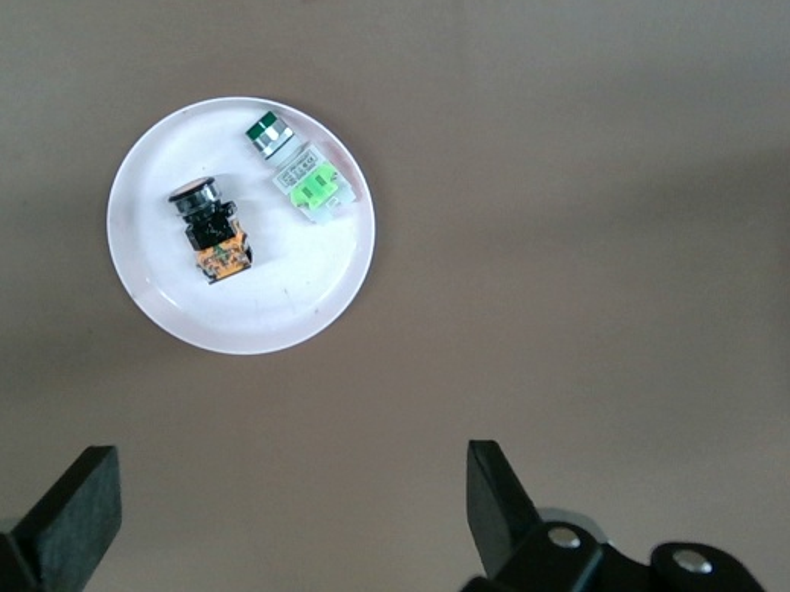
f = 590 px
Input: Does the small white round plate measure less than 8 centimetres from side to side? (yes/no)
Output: No
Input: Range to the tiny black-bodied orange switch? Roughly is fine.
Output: Estimated at 40 centimetres.
